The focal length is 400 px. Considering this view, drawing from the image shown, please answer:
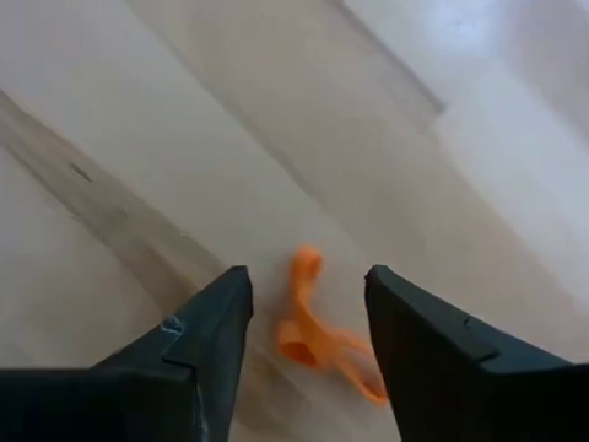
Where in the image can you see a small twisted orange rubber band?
[314,332]

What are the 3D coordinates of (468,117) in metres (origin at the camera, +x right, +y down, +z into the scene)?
(0.060, -0.036, 0.141)

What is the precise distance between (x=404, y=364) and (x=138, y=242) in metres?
0.08

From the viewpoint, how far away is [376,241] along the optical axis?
0.13 meters

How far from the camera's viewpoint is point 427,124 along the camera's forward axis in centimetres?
13.7

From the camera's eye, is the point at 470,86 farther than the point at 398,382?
Yes

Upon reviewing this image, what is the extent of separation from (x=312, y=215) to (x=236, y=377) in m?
0.06

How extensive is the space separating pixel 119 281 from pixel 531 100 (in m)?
0.15

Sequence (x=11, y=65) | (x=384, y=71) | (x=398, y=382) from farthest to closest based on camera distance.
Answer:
(x=384, y=71) > (x=11, y=65) > (x=398, y=382)

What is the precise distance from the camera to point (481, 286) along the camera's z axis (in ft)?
0.45

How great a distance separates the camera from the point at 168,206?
11.6cm

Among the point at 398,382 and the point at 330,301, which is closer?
the point at 398,382

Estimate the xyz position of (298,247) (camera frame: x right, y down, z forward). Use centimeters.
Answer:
(0.1, 0.8, 12.3)

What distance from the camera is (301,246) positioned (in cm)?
12.3

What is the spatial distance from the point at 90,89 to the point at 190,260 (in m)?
0.06

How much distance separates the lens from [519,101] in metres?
0.15

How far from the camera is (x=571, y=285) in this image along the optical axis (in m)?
0.14

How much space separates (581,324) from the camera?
142 millimetres
